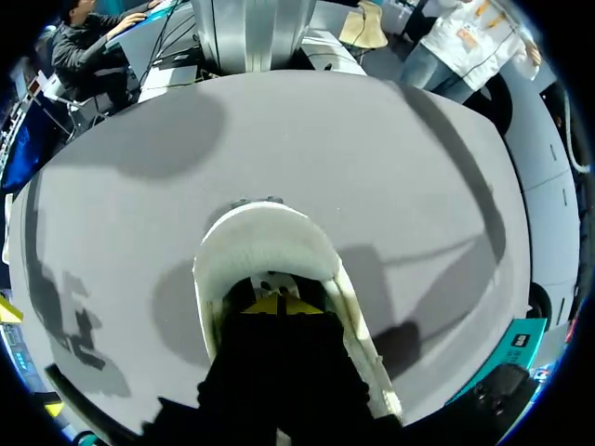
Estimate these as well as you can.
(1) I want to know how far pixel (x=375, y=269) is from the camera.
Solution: 17.7 cm or so.
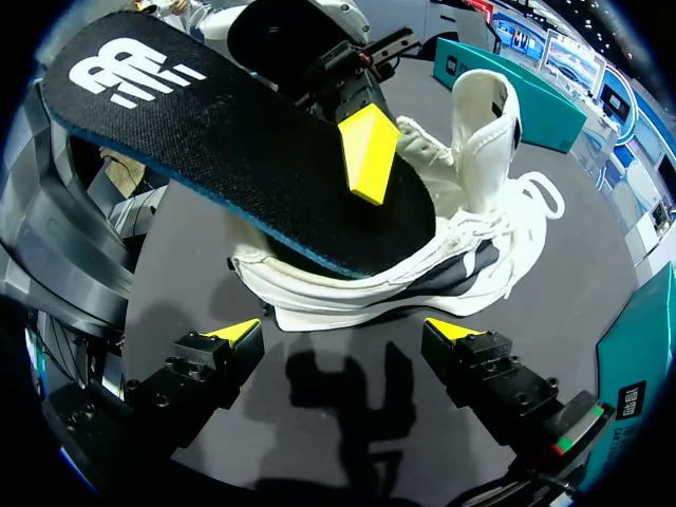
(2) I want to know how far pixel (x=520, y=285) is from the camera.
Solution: 18.1 cm or so.
